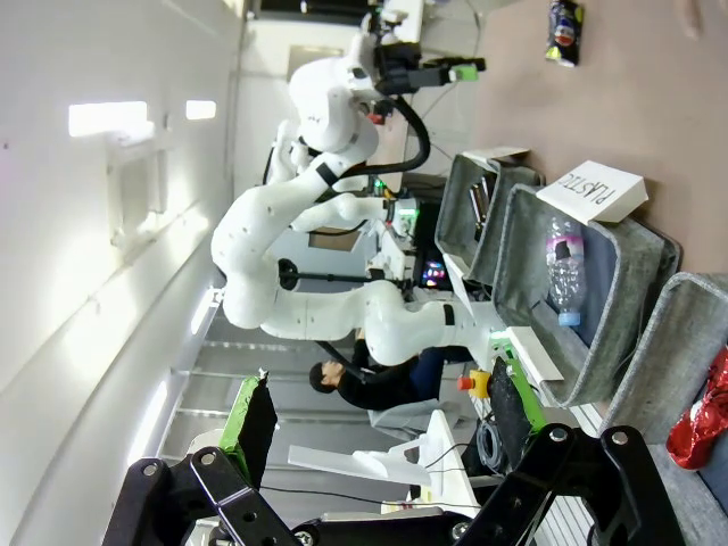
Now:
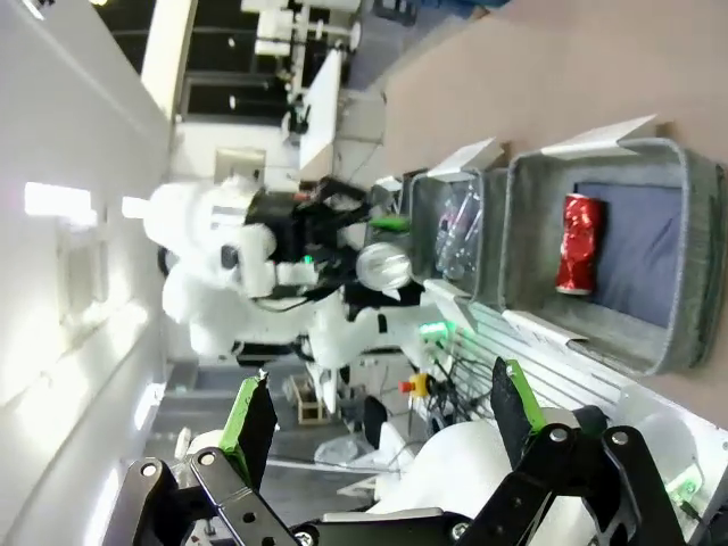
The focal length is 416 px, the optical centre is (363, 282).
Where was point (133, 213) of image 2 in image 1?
[199, 115]
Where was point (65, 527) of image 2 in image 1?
[108, 447]
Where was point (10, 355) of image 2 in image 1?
[55, 286]
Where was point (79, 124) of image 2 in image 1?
[132, 34]
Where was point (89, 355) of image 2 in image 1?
[143, 269]
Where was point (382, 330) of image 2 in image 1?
[449, 322]
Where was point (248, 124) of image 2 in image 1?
[325, 23]
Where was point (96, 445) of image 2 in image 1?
[146, 358]
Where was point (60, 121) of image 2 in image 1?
[109, 33]
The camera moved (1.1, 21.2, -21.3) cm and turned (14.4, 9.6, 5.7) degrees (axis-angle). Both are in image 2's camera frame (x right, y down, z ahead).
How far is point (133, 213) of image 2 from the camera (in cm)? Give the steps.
In image 1: (199, 115)
Lens distortion: too large to triangulate
Estimated depth ≈ 421.1 cm
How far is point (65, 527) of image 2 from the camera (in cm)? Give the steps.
In image 1: (108, 447)
Lens distortion: too large to triangulate
Estimated depth ≈ 181.3 cm
